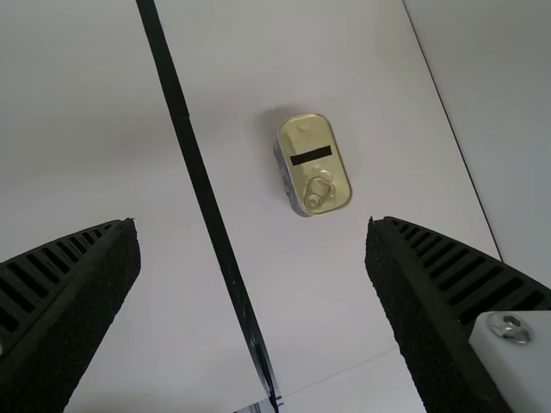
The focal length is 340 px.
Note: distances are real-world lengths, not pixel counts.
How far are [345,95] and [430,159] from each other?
128mm

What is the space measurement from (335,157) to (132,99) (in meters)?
0.224

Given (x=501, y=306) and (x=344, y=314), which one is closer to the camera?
(x=501, y=306)

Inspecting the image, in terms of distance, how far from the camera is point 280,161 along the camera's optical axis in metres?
0.356

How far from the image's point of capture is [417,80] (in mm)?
419

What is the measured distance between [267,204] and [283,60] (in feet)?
0.561

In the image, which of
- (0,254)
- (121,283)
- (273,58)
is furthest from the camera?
(273,58)

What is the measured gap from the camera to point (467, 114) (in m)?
0.391

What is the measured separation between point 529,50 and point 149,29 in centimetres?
38.3

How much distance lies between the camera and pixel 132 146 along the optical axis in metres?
0.354

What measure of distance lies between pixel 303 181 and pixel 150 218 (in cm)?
16.2

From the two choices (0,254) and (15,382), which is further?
(0,254)

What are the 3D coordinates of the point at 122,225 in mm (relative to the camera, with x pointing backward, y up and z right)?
(-106, -6, -48)

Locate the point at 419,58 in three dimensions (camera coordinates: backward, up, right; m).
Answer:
(-0.423, 0.187, 0.181)

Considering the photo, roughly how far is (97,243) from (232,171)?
275 millimetres

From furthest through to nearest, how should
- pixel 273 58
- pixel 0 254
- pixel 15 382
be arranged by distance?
pixel 273 58
pixel 0 254
pixel 15 382

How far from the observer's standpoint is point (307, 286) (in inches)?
14.33

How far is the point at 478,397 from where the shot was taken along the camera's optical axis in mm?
53

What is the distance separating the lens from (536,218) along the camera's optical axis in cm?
35.0

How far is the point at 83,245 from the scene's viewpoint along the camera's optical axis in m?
0.096

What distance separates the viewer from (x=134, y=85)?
0.363m

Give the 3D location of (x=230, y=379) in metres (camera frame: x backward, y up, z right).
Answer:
(-0.340, -0.175, -0.046)

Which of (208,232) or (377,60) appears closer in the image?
(208,232)
